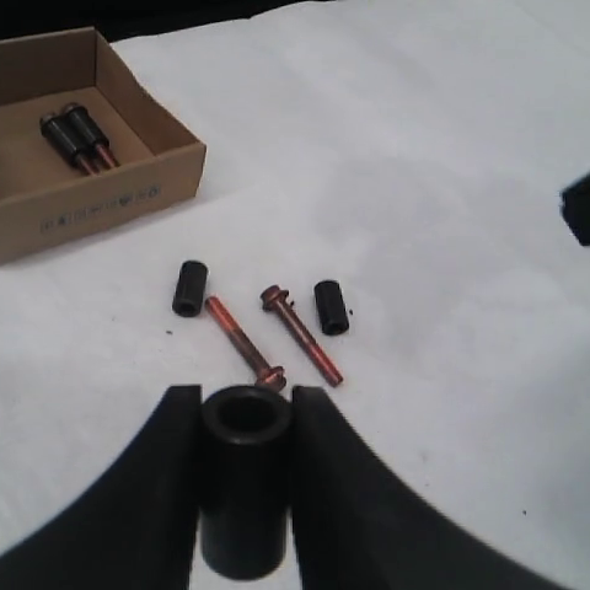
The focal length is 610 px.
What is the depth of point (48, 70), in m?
0.447
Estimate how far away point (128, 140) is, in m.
0.451
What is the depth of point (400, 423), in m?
0.357
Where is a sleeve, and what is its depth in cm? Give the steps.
Location: (246, 493)
Opposite edges: (203, 483), (287, 484)
Span in the image = sqrt((287 - 203)^2 + (484 - 483)^2) = 84 px
Physical span ≈ 1.4 cm
Depth = focal length * physical span / span in the image = 610 * 1.4 / 84 = 10.2 cm
